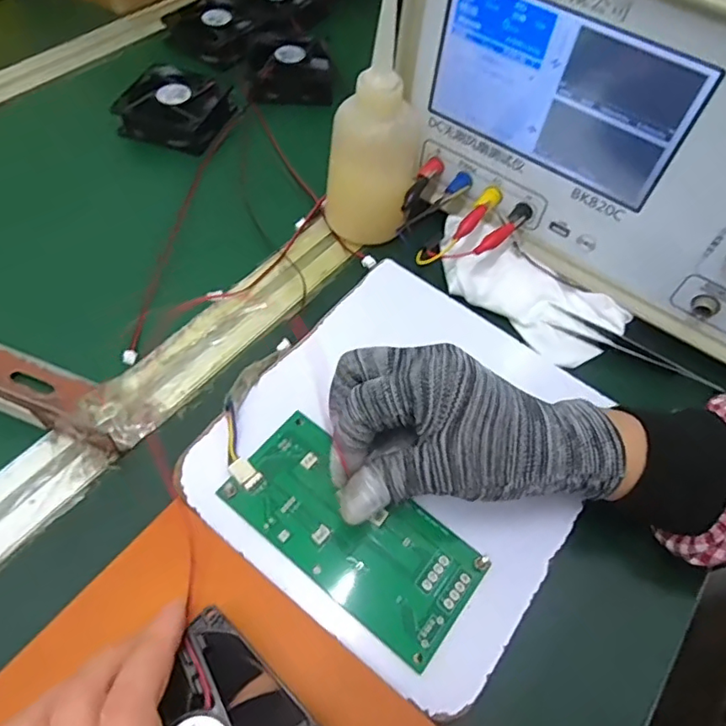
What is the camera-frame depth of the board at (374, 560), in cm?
29.2
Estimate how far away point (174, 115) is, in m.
0.477
